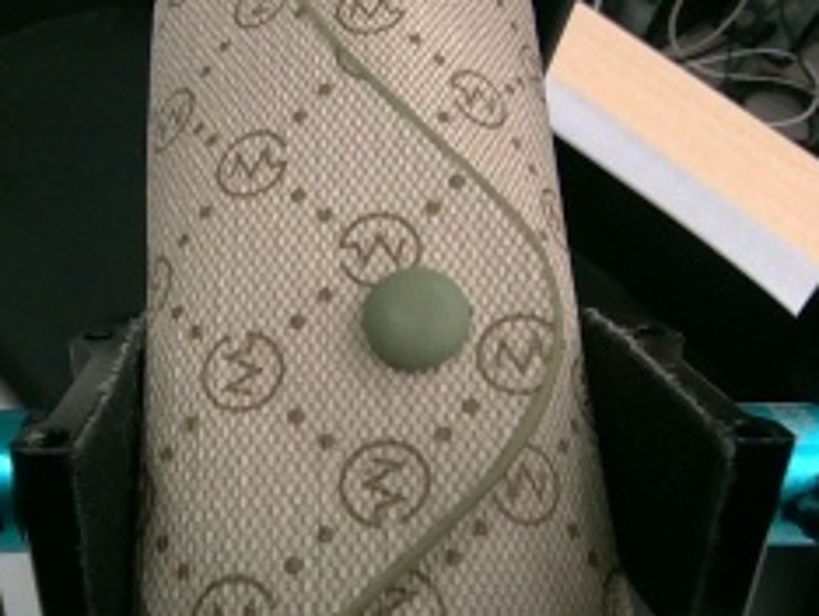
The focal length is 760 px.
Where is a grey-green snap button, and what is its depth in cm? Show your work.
Position in the image: (414, 323)
Endpoints: (368, 343), (462, 296)
Size in the image = √((462 - 368)² + (343 - 296)²) = 105 px
Physical size ≈ 1.2 cm
Depth = focal length × physical size / size in the image = 760 × 1.2 / 105 = 8.7 cm
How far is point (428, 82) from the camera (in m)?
0.097
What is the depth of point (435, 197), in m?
0.092
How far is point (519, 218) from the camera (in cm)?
9.2
